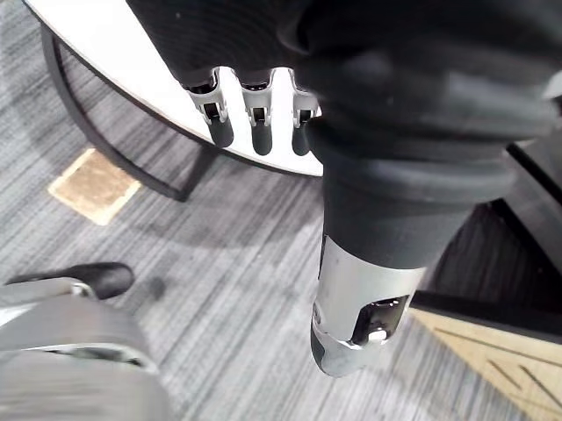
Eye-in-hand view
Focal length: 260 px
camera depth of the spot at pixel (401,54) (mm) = 50
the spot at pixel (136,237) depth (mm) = 568
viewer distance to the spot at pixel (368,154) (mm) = 61
